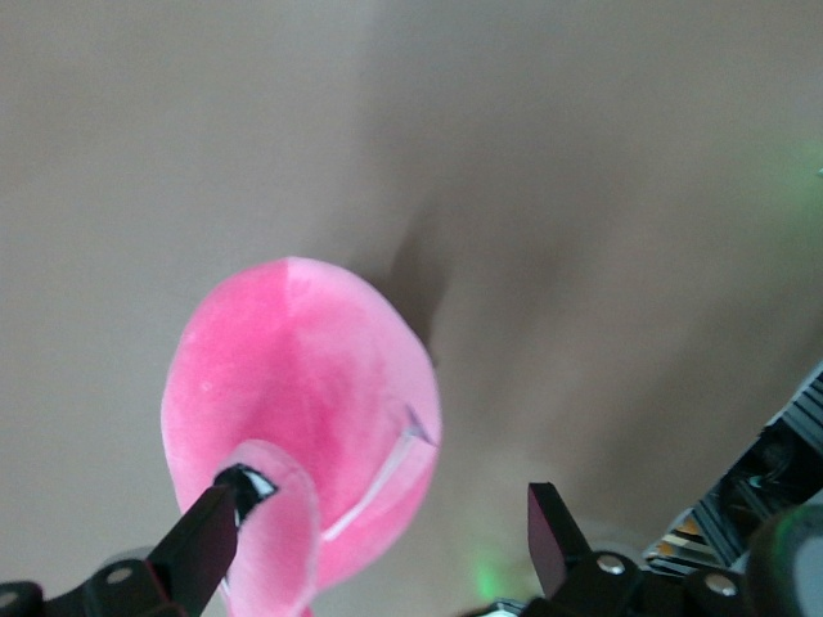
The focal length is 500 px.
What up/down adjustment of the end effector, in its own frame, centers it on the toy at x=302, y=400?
Up by 0.023 m.

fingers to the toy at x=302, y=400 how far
Approx. 0.048 m.

